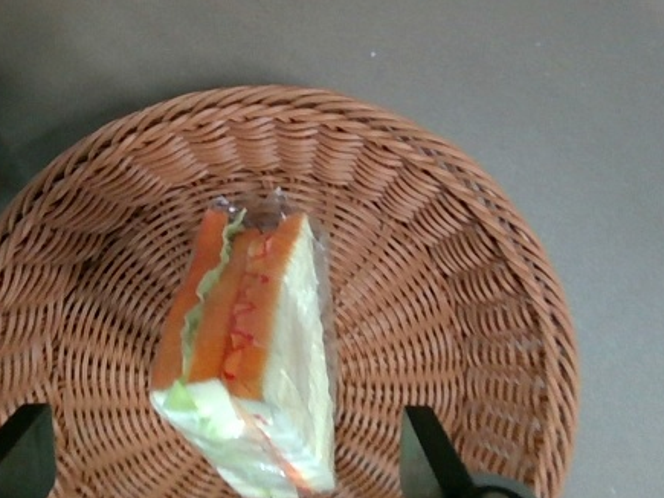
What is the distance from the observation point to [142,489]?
1.016 feet

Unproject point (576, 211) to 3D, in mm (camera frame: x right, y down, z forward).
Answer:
(133, -21, 336)

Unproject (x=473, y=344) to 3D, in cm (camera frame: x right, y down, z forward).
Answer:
(7.3, 4.9, 31.8)

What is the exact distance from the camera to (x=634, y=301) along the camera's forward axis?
0.349 metres

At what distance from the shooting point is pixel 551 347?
280 mm

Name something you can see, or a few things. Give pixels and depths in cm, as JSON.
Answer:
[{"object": "round reddish-brown wicker basket", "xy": [455, 266], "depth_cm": 30.7}, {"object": "sandwich", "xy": [249, 341], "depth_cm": 20.2}]

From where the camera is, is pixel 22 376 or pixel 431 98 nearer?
pixel 22 376

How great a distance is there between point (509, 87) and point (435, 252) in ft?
0.319

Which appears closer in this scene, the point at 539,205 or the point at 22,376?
the point at 22,376

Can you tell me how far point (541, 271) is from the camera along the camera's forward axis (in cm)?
27.8

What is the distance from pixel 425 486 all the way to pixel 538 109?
251mm

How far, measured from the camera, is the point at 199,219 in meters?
0.292

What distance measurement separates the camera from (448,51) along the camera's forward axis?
31.4 centimetres

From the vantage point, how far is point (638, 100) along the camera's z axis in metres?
0.332

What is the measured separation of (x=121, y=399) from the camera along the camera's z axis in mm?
299

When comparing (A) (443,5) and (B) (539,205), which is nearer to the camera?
(A) (443,5)

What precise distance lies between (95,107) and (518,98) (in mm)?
223

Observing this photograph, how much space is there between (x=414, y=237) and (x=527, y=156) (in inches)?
3.10
